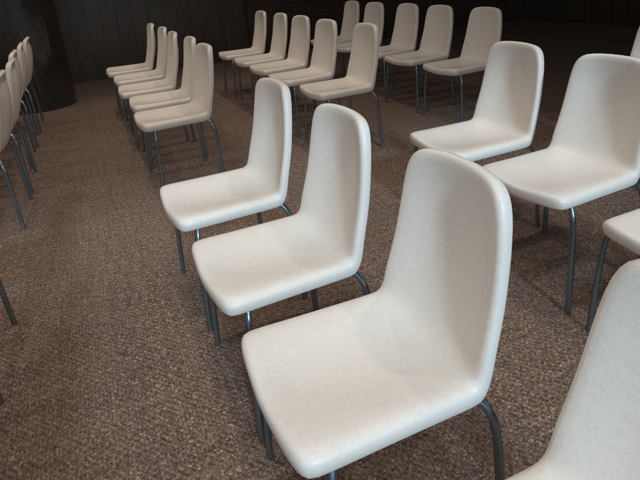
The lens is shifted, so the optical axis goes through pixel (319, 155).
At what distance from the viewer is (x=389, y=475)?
1504 millimetres

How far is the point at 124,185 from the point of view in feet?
12.4

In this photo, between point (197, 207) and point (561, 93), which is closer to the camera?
point (197, 207)

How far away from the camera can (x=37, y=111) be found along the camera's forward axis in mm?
6214

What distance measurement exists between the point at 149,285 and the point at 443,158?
5.77 feet

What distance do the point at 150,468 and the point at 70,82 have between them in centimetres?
578

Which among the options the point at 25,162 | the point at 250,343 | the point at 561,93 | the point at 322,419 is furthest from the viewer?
the point at 561,93

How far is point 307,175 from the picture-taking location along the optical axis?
199 centimetres

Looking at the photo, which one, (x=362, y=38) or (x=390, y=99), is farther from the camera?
(x=390, y=99)

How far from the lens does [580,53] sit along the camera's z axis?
704cm

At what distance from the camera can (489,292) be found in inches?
44.7

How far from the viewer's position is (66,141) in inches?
196

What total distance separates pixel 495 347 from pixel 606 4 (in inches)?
380

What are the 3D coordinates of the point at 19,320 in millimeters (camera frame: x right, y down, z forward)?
(-1289, 708, 2351)

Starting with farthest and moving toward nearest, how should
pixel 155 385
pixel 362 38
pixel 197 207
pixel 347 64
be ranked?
pixel 347 64 → pixel 362 38 → pixel 197 207 → pixel 155 385

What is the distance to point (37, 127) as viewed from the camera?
5277mm

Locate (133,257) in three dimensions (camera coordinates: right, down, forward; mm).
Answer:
(-956, 522, 2808)

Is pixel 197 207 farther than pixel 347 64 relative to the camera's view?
No

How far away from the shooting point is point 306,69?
487 cm

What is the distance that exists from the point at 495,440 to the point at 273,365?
51 centimetres

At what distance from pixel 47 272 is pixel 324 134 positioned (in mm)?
1738

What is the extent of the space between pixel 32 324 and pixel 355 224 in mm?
1559

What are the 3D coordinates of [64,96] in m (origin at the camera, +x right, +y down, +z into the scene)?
(-2.98, -0.69, 6.39)
